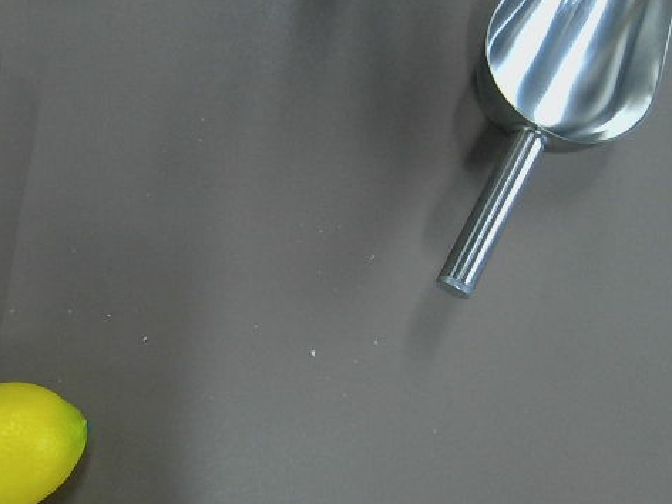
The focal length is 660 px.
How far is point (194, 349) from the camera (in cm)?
38.0
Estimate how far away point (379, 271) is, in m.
0.382
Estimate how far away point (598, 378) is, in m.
0.383
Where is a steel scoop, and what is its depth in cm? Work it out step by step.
Location: (578, 30)
Opposite edges: (481, 101), (621, 134)
Apparent size = sqrt((621 - 481)^2 + (134 - 101)^2) = 144 px
True size: about 7.3 cm
Distance = focal length * true size / apparent size = 660 * 7.3 / 144 = 33.5 cm
